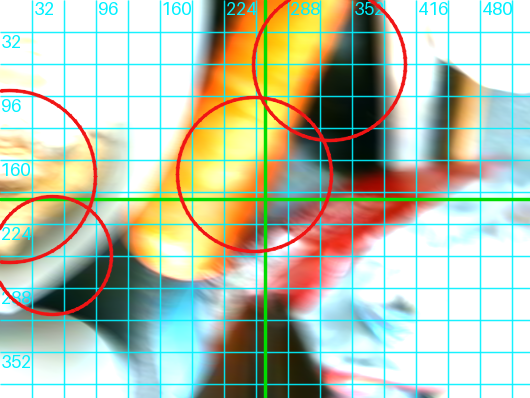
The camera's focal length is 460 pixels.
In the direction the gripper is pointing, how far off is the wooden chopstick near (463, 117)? Still 8.1 cm.
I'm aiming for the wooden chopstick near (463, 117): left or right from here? Right.
